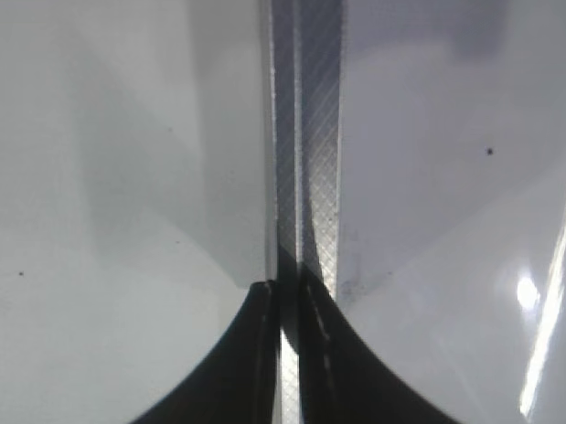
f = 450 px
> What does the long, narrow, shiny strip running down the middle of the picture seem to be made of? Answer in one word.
Metal
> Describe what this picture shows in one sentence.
A blurry close-up shows dark gripper tips at the bottom, around a long, narrow, shiny grey strip that runs up the middle over a pale grey surface with a few dark specks.
> Need the closer of the point at [66, 372] and the point at [212, 120] to the camera. Answer in JSON.
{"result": "point at [212, 120]"}
> What's the distance to the spot at [307, 174] from the camera position, in m? Round it. Answer in JSON.
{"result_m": 0.11}
> Which is closer to where the photo was taken from, the point at [0, 68] or the point at [539, 174]? Answer in JSON.
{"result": "point at [0, 68]"}
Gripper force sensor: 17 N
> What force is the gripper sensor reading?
17 N
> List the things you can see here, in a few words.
Dark gripper tips, shiny grey strip, pale surface, dark specks, bright glare
